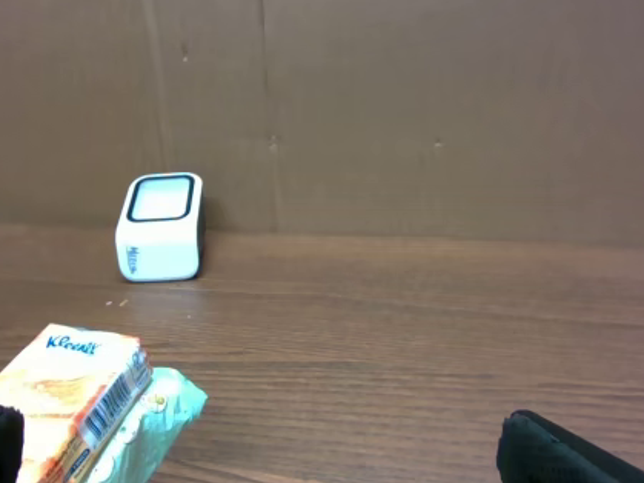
- Relative to the point at (151, 17), how far back does the point at (2, 200) sit?
[A] 3.3 inches [B] 5.9 inches
- B
- Does the gap between the lens and the point at (235, 109) exceed 16 inches?
[A] No [B] Yes
- B
- What's the z-distance of the point at (188, 109) from the camera?
[A] 14.7 inches [B] 5.5 inches [C] 24.1 inches [D] 9.0 inches
- C
- distance from camera to the point at (363, 482)?
[A] 12.0 inches [B] 18.8 inches
- A
- What's the z-distance of the point at (320, 317) from the camera?
[A] 8.7 inches [B] 18.6 inches [C] 1.9 inches [D] 4.1 inches
- B
- Checking: how far is the point at (363, 482) from the point at (320, 317)?
[A] 3.5 inches [B] 0.8 inches [C] 1.7 inches [D] 7.3 inches
- D
- depth from camera for the point at (243, 203)
[A] 103.8 inches [B] 51.7 inches [C] 25.7 inches
- C
